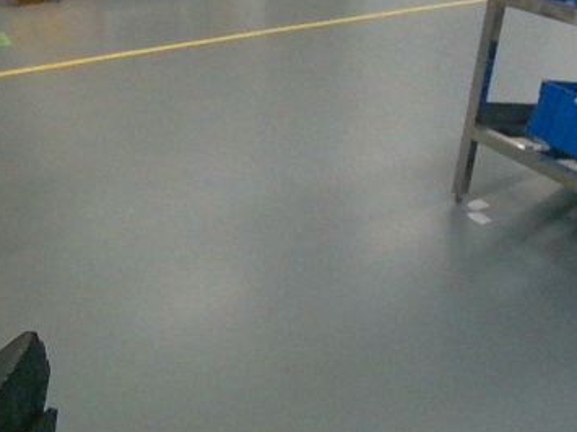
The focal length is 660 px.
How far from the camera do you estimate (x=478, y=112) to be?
2.030m

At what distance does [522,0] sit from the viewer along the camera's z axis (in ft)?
5.822

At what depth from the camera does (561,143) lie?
1.926m

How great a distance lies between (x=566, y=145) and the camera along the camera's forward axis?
1.917 m

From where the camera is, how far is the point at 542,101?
1965 millimetres
